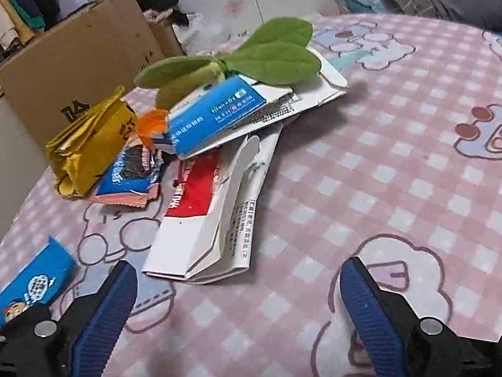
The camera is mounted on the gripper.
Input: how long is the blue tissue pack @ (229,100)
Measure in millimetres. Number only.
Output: 59
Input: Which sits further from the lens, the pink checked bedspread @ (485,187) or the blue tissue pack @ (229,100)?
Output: blue tissue pack
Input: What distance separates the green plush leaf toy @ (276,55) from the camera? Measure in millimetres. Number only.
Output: 198
